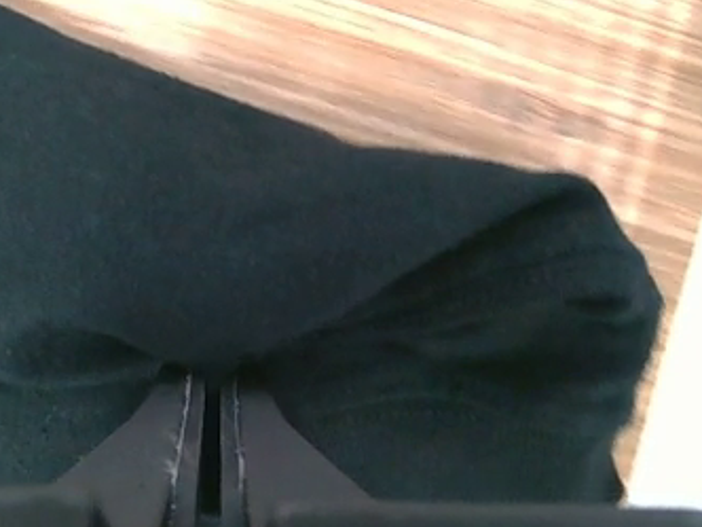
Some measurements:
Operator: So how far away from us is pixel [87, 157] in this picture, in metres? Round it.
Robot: approx. 0.15 metres
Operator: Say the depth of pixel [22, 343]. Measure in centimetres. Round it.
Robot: approx. 15 centimetres
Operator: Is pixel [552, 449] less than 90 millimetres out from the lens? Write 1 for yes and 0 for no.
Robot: 0
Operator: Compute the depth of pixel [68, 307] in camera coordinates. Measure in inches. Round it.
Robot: approx. 6 inches
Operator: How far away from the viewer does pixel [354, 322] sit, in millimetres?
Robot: approx. 154 millimetres
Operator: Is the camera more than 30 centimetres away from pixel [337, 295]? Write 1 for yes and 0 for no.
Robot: 0
